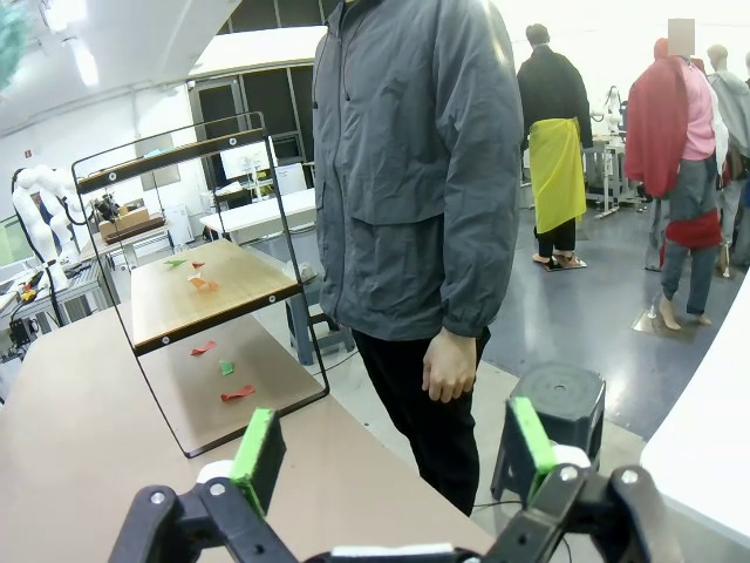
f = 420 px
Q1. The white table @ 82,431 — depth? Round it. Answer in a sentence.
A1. I'd estimate 52 cm.

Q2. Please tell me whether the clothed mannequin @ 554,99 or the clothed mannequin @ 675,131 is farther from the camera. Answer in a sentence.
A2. I think the clothed mannequin @ 554,99.

